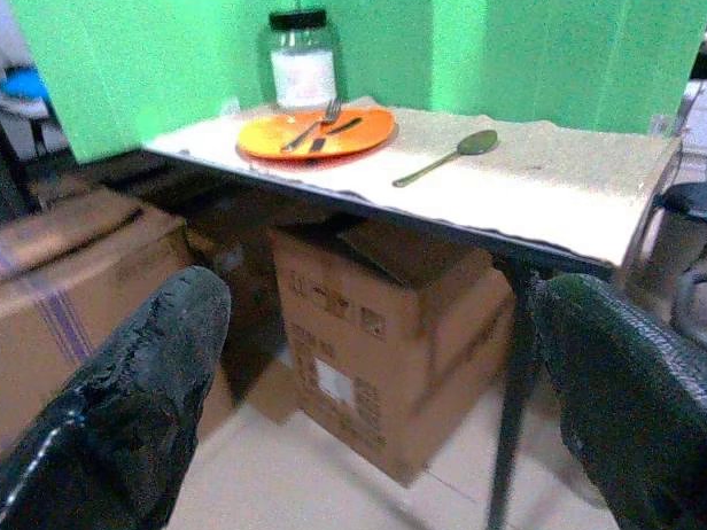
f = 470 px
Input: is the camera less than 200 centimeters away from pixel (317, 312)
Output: yep
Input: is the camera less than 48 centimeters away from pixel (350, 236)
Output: nope
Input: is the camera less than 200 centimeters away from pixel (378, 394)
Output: yep
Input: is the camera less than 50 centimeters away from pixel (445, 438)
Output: nope
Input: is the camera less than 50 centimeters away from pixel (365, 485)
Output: nope
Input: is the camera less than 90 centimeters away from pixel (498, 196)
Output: yep
